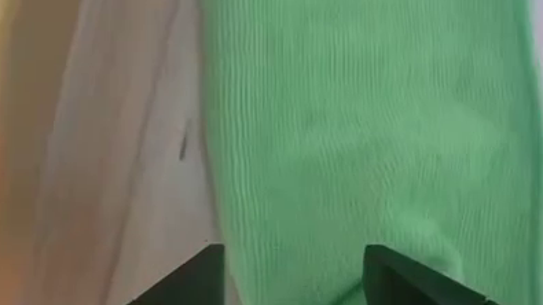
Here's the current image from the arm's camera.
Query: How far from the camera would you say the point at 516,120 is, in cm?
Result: 20.9 centimeters
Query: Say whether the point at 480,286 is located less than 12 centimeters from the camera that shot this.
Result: no
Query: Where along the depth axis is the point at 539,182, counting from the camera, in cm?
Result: 20.6 centimeters
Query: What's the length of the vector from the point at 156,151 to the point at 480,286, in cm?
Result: 14.9 centimeters
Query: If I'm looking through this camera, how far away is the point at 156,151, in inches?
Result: 6.9 inches
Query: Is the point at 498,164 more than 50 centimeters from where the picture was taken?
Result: no
